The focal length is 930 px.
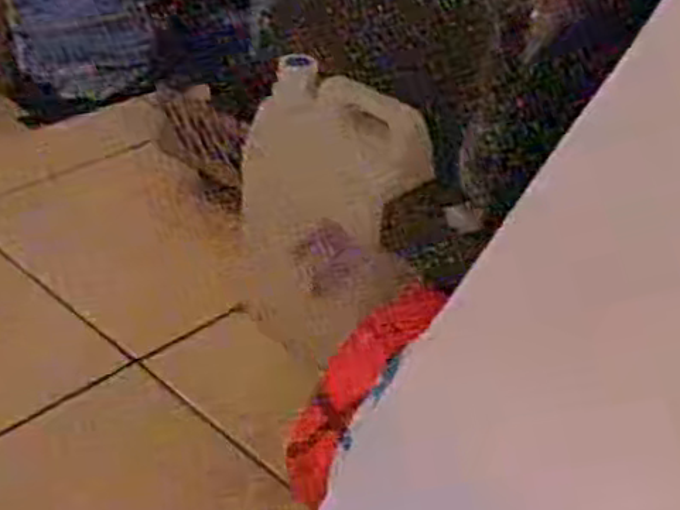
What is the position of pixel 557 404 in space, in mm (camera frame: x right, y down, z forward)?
(148, 102, 640)

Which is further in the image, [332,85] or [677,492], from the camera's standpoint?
[332,85]

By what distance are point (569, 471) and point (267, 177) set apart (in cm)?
50.1

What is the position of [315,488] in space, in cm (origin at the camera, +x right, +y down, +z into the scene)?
(-1.4, 14.0, 55.7)

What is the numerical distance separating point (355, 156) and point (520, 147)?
25.7 centimetres

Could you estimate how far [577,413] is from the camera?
0.640 metres

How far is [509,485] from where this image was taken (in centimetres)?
60.9

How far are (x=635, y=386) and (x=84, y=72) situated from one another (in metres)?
0.595

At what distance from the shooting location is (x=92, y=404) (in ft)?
2.887

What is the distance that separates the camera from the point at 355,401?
0.579 m

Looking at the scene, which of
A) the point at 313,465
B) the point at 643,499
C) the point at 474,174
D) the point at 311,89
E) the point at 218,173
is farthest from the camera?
the point at 218,173

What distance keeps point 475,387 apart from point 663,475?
140mm

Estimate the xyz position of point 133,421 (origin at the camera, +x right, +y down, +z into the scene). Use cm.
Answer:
(-20.5, 16.6, 91.5)

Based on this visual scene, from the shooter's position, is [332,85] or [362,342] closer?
[362,342]

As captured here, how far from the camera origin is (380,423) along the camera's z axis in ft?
1.923

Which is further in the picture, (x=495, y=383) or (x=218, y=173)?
(x=218, y=173)

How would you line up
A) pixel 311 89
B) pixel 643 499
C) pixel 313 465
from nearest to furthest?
pixel 313 465 → pixel 643 499 → pixel 311 89

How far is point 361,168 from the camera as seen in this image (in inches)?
41.05

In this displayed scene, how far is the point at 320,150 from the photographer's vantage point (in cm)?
103.6

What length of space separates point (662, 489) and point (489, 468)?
11.9 centimetres

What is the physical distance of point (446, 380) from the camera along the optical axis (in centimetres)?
61.0

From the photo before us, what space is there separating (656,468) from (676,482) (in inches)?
0.58

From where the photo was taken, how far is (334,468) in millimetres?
565
